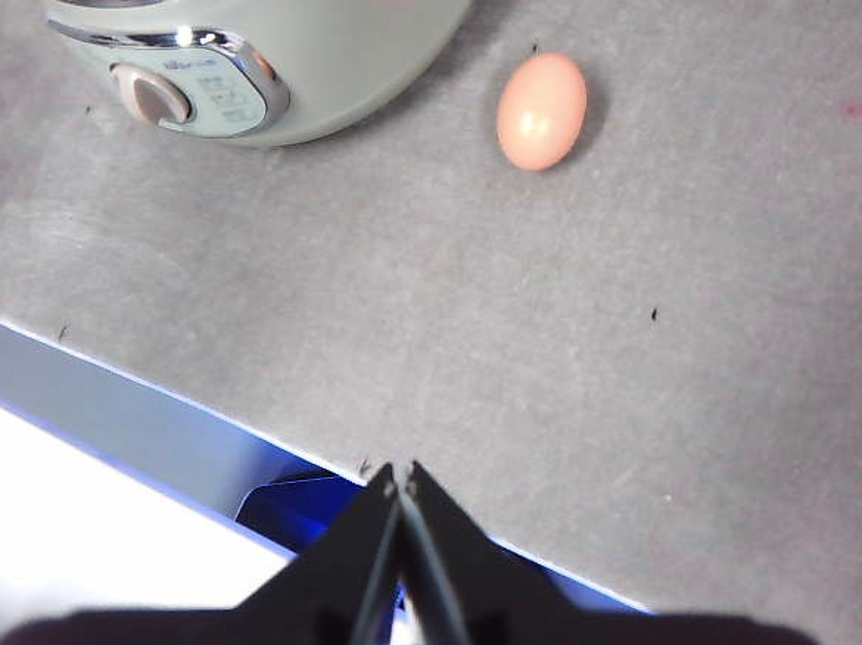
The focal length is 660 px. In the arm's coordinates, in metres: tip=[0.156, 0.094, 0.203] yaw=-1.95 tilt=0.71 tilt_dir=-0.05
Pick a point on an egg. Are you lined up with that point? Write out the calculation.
Egg: pixel (541, 111)
Going straight down, the gripper lands at: (506, 523)
Gap right in the image ≈ 0.028 m
Gap up in the image ≈ 0.191 m
Image right, in the arm's axes = (cos(yaw), sin(yaw)) = (cos(-1.95), sin(-1.95)) = (-0.370, -0.929)
Image up, in the arm's axes = (-sin(yaw), cos(yaw)) = (0.929, -0.370)
Move = gap right * image right + gap up * image up = 0.028 * (-0.370, -0.929) + 0.191 * (0.929, -0.370) = (0.167, -0.097) m
New position = tip + move = (0.156, 0.094) + (0.167, -0.097) = (0.323, -0.003) m
Distance to move = sqrt(0.167^2 + (-0.097)^2) = 0.193 m
Lined up (within 0.02 m)? 0.193 >= 0.02, so no
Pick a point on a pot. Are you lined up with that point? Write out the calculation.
Pot: pixel (274, 67)
Going straight down, the gripper lands at: (506, 523)
Gap right in the image ≈ -0.091 m
Gap up in the image ≈ 0.203 m
Image right, in the arm's axes = (cos(yaw), sin(yaw)) = (cos(-1.95), sin(-1.95)) = (-0.370, -0.929)
Image up, in the arm's axes = (-sin(yaw), cos(yaw)) = (0.929, -0.370)
Move = gap right * image right + gap up * image up = -0.091 * (-0.370, -0.929) + 0.203 * (0.929, -0.370) = (0.222, 0.009) m
New position = tip + move = (0.156, 0.094) + (0.222, 0.009) = (0.378, 0.103) m
Distance to move = sqrt(0.222^2 + 0.009^2) = 0.222 m
Lined up (within 0.02 m)? 0.222 >= 0.02, so no
